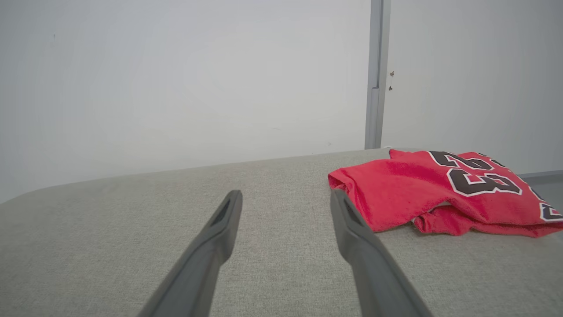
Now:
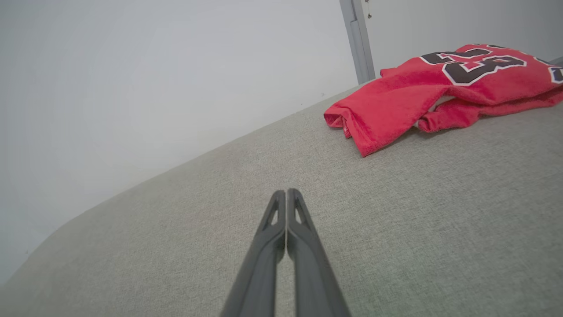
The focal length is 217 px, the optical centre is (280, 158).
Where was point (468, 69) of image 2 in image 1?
[470, 182]
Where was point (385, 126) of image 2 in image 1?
[384, 212]
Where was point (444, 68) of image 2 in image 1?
[449, 173]
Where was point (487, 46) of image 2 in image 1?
[490, 160]
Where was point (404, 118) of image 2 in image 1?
[404, 211]
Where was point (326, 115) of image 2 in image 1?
[330, 176]
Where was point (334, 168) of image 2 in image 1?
[326, 237]
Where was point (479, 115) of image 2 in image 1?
[470, 228]
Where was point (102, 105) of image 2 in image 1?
[116, 89]
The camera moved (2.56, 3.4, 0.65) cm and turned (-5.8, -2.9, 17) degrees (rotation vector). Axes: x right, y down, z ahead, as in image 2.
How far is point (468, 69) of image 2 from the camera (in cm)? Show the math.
In image 1: (470, 182)
Lens distortion: too large to triangulate
Estimated depth ≈ 24.4 cm
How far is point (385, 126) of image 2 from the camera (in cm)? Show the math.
In image 1: (384, 212)
Lens distortion: small
Corrected for the turn = (384, 212) rotated by (5.8, 2.9, -17) degrees = (405, 156)
Disparity in y = 156 - 126 = 30 px
Pixels from centre = 156 - 158 = -2 px
Depth = (focal length × move down - pixels from centre × move ahead) / disparity = (217 × 3.4 - (-2) × 0.65) / 30 = (737.8 - (-1.3)) / 30 = 739.1 / 30 = 24.6 cm
